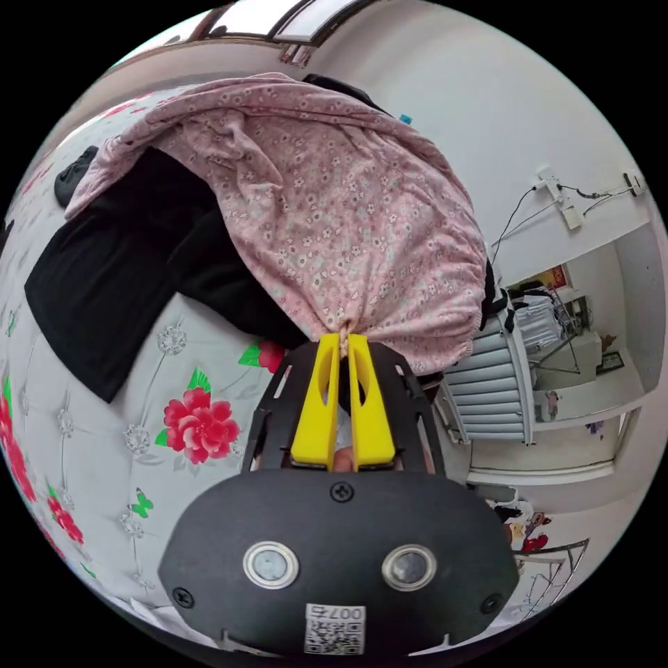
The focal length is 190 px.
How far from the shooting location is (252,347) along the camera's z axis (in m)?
0.26

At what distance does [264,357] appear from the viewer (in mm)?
262

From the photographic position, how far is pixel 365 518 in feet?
0.12

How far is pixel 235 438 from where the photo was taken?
0.22m
